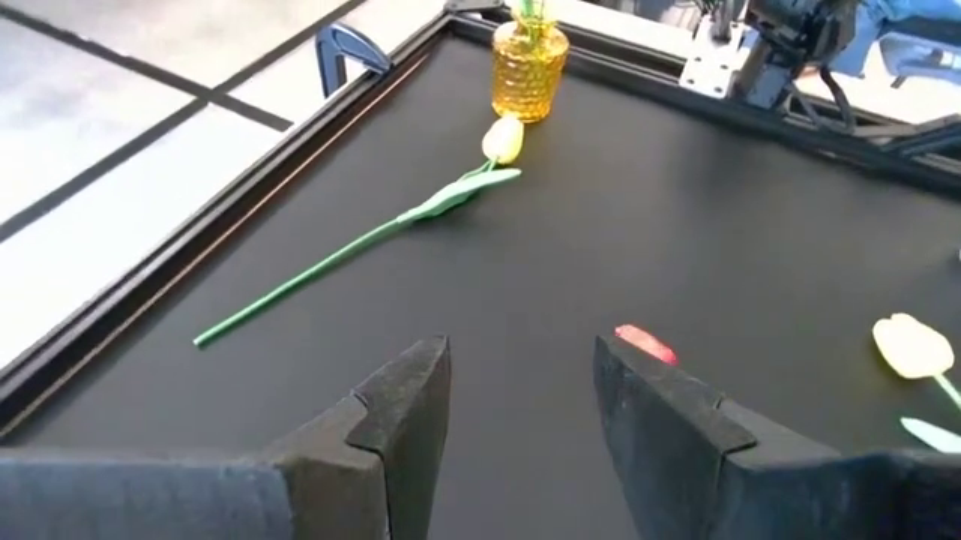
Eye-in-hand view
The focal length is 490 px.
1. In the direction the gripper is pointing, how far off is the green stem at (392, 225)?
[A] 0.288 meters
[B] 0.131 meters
[A] 0.288 meters
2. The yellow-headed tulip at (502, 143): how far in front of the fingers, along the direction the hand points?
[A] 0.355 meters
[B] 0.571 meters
[A] 0.355 meters
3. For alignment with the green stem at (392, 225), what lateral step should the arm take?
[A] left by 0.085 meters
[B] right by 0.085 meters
[A] left by 0.085 meters
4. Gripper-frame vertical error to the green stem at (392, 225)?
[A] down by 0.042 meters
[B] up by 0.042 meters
[A] down by 0.042 meters
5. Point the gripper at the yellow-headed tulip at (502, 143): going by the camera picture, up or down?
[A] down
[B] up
[B] up
